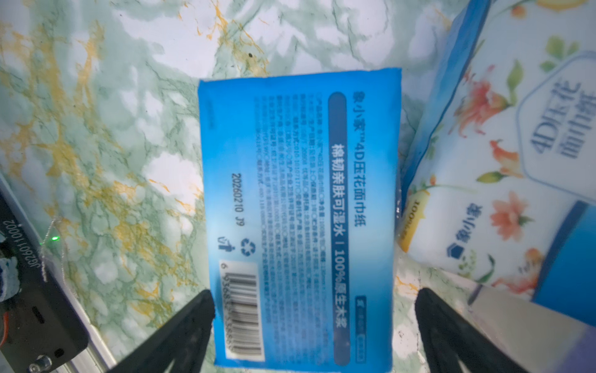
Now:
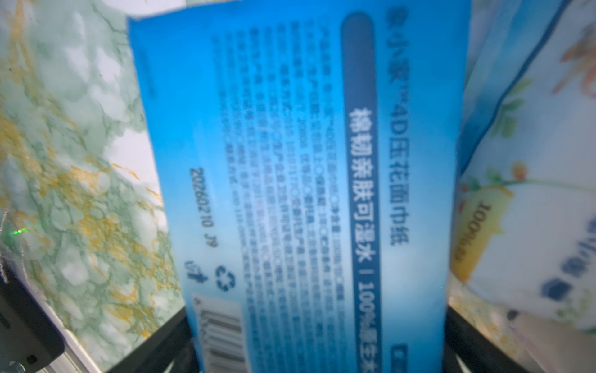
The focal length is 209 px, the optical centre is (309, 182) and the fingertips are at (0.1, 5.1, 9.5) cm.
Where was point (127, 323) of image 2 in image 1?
[148, 317]
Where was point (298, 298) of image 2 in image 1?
[296, 259]
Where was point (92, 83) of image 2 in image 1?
[139, 117]
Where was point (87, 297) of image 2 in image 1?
[114, 293]
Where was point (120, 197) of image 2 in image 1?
[152, 206]
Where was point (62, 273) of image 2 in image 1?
[95, 273]
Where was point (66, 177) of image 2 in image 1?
[109, 189]
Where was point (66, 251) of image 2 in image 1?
[101, 253]
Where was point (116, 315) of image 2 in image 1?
[139, 311]
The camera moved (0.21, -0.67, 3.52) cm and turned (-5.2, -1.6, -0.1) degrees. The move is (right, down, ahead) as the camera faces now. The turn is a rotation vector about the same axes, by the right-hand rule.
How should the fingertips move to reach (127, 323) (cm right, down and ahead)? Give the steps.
Same point in image 1: (148, 317)
Lens distortion: small
Corrected for the turn = (148, 317) rotated by (5.2, 1.6, 0.1) degrees = (165, 289)
Shift in x = 165 - 127 = 38 px
Pixels from centre = 165 - 309 = -144 px
Depth = (focal length * move right - pixels from centre * move ahead) / shift = (209 * 0.21 - (-144) * 3.52) / 38 = (43.89 - (-506.88)) / 38 = 550.77 / 38 = 14.5 cm
Right of the camera: about -12.7 cm
Down from the camera: about 9.1 cm
Offset = (right, down, depth) - fingertips = (-12.7, 9.1, 14.5) - (0.1, 5.1, 9.5) = (-12.8, 4.0, 5.0) cm
Is that point where the fingertips would close? no
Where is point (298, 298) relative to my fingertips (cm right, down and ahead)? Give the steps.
Same point in image 1: (296, 259)
Lens distortion: small
Corrected for the turn = (296, 259) rotated by (5.2, 1.6, 0.1) degrees = (302, 238)
Shift in y = 238 - 298 = -60 px
Pixels from centre = 238 - 182 = 56 px
Depth = (focal length * move down - pixels from centre * move ahead) / shift = (209 * (-0.67) - 56 * 3.52) / (-60) = (-140.03 - 197.12) / (-60) = -337.15 / (-60) = 5.6 cm
Right of the camera: about -0.3 cm
Down from the camera: about 2.9 cm
Offset = (right, down, depth) - fingertips = (-0.3, 2.9, 5.6) - (0.1, 5.1, 9.5) = (-0.4, -2.2, -3.9) cm
Is that point where the fingertips would close? no
